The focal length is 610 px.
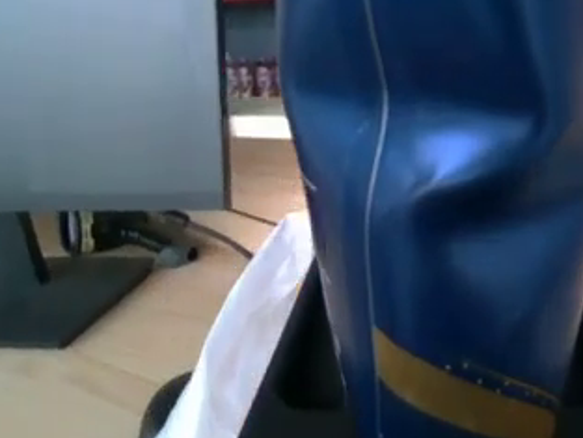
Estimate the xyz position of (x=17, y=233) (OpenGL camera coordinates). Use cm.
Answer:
(-25.9, -1.6, -63.3)

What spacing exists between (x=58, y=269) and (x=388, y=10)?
0.69 meters

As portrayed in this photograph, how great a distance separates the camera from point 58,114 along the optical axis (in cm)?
57.2

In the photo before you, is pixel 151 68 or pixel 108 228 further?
pixel 108 228

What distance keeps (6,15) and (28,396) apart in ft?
1.05

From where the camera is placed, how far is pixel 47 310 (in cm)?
59.8

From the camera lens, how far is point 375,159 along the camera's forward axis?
53 millimetres

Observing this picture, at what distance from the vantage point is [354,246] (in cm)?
5.7

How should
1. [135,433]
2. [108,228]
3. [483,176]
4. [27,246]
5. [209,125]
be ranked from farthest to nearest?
1. [108,228]
2. [27,246]
3. [209,125]
4. [135,433]
5. [483,176]

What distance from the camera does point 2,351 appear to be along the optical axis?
55.6 cm

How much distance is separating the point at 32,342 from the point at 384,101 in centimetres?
55.6

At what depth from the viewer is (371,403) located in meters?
0.06

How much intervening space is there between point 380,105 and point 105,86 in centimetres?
53.9

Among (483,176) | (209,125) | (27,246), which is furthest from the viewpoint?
(27,246)

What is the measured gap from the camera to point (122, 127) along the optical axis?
0.55 m

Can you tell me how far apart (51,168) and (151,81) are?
12.7 cm

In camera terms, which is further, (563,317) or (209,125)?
(209,125)

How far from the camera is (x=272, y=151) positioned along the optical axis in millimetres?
634

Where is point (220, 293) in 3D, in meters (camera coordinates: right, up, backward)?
(-0.066, -0.073, -0.606)

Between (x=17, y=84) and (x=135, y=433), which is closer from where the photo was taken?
(x=135, y=433)

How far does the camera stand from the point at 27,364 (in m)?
0.53

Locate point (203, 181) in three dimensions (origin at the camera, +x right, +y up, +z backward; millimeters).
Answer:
(-71, 31, -535)

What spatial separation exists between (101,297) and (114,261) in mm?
87
